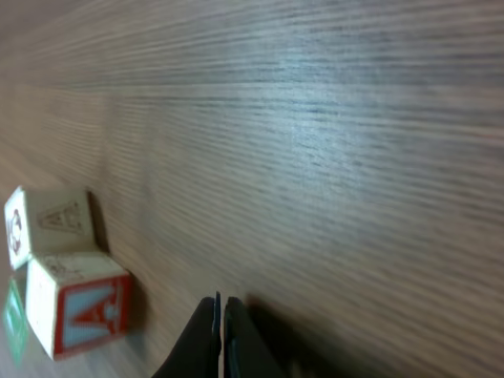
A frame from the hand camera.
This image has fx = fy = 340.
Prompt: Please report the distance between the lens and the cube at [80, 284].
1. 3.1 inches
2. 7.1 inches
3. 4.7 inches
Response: 3. 4.7 inches

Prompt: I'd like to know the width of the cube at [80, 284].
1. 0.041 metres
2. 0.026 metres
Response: 1. 0.041 metres

